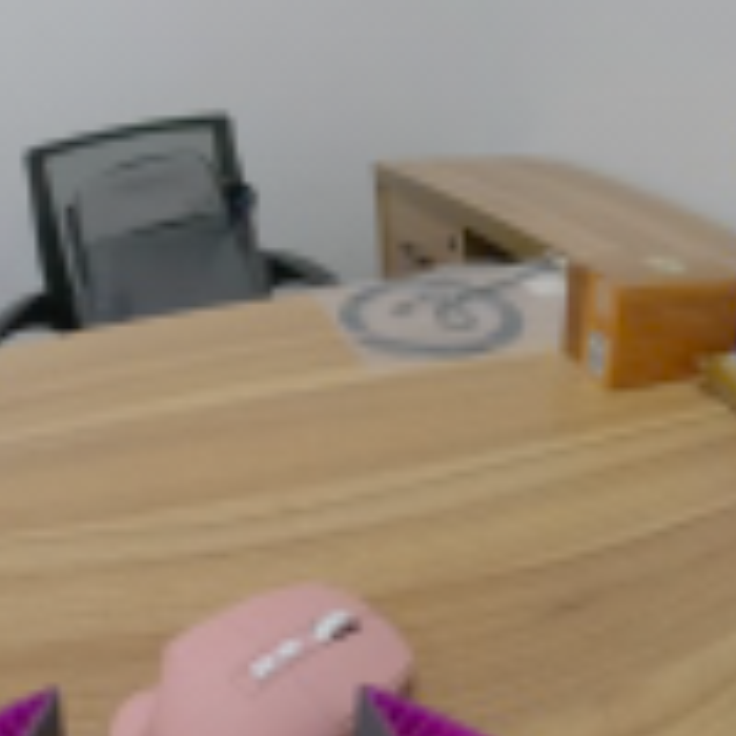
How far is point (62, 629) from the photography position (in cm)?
24.3

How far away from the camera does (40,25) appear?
1.30m

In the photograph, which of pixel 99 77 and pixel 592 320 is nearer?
pixel 592 320

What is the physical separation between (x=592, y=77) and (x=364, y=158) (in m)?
0.68

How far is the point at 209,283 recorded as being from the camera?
3.569 feet

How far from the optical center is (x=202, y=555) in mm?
293

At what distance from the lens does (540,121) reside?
1.51m

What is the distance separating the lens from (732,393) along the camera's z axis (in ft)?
1.34

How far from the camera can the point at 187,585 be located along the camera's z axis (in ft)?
0.90

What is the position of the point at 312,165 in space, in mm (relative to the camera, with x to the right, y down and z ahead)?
(-123, -537, 1655)

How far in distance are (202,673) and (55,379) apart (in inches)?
14.28

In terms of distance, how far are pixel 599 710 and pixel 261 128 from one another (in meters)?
1.59

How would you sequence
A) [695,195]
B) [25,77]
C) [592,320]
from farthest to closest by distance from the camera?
1. [25,77]
2. [695,195]
3. [592,320]

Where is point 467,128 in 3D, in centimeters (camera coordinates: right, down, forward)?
(31.2, -67.2, 173.1)

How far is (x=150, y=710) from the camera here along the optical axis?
0.20 metres

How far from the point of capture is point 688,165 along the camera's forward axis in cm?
104.8

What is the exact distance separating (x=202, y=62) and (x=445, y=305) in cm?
123.0

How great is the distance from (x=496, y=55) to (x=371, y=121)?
1.447 ft

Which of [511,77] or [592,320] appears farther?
[511,77]

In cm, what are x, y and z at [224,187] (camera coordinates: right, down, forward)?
(-25.4, -34.4, 116.4)

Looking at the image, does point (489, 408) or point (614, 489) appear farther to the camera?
point (489, 408)

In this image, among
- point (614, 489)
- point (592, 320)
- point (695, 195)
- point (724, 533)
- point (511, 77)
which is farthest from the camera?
point (511, 77)

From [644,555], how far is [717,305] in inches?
9.68
